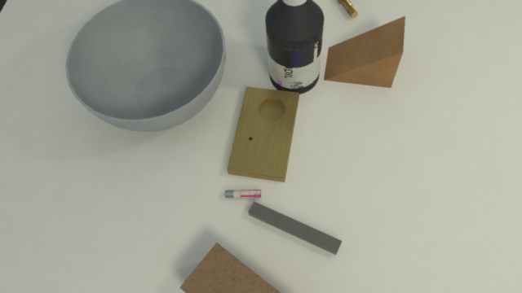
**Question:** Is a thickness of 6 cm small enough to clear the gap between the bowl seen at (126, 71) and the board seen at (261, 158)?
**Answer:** no

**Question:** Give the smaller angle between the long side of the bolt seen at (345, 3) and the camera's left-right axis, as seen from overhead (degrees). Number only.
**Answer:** 67

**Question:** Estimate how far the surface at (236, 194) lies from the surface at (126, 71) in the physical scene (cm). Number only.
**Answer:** 25

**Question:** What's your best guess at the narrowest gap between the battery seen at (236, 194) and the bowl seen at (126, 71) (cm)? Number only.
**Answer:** 10

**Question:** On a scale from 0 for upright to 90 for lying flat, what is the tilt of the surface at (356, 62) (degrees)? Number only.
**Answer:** 50

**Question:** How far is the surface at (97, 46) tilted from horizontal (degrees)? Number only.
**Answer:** 70

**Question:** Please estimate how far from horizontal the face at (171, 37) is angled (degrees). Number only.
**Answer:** 52

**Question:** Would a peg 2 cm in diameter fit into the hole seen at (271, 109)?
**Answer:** yes

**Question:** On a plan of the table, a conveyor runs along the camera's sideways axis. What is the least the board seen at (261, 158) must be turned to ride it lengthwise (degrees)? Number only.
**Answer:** 80

